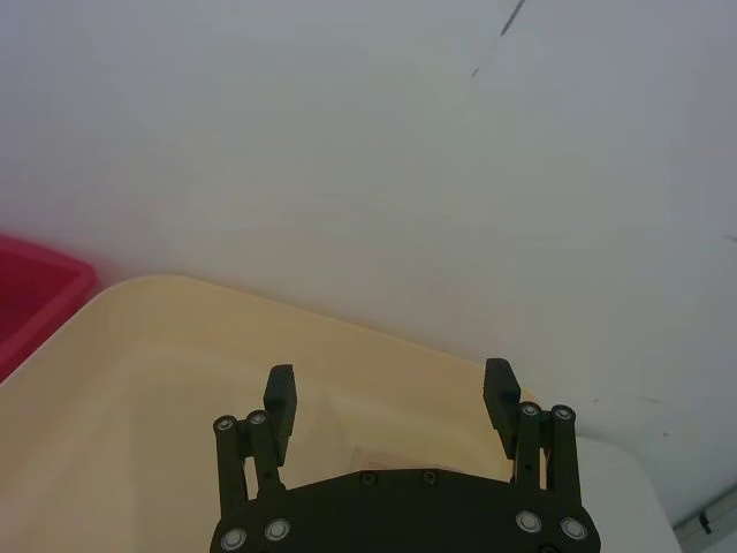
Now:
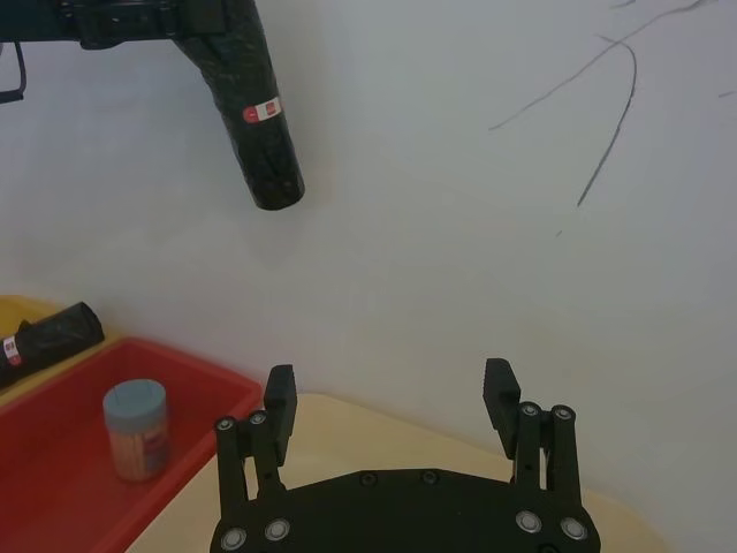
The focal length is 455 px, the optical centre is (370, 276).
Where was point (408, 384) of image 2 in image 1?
[290, 257]
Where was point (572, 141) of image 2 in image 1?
out of view
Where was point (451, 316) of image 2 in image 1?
[343, 172]
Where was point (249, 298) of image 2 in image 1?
[64, 148]
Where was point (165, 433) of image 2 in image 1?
out of view
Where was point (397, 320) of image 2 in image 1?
[274, 178]
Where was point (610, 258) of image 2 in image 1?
[540, 100]
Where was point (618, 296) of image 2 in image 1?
[542, 150]
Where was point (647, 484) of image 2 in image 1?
[538, 350]
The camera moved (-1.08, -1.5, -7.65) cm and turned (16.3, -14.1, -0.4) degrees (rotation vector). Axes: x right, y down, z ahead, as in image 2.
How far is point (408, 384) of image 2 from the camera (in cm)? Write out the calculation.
In image 1: (290, 257)
Lens distortion: small
With the camera's turn undone = (290, 257) rotated by (-16.3, 14.1, 0.4) degrees = (403, 389)
Parallax in x = 403 − 408 = -5 px, too small to triangulate
Depth by eye ≈ 41.6 cm
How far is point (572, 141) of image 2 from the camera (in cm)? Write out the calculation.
In image 1: out of view, so can't triangulate
Depth by eye ≈ 30.9 cm
